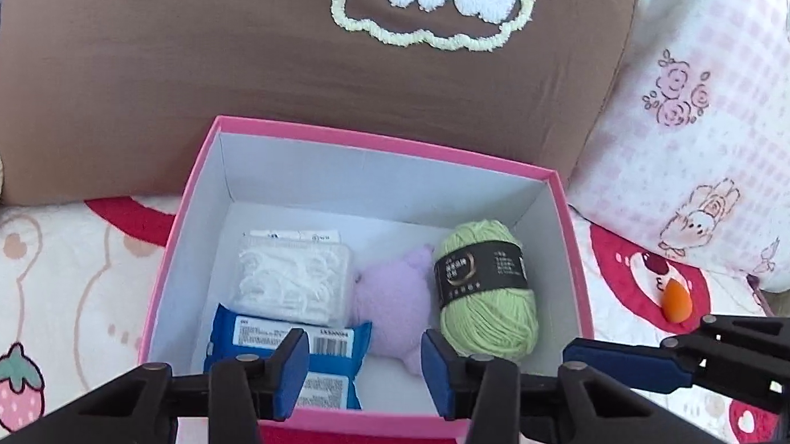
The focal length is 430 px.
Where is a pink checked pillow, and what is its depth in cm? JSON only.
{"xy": [697, 159], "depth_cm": 35.1}
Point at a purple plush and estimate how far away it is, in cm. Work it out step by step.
Location: (393, 297)
Endpoints: (353, 309), (430, 311)
Size in the image = √((430 − 353)² + (311 − 309)²) = 77 px
Real size ≈ 6.0 cm
Depth = focal length × real size / size in the image = 430 × 6.0 / 77 = 33.5 cm
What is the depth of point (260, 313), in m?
0.30
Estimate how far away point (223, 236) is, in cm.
36.9
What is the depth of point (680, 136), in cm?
33.7
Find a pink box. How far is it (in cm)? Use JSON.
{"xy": [393, 195], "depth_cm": 37.1}
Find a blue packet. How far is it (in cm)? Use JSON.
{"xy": [336, 349], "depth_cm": 29.8}
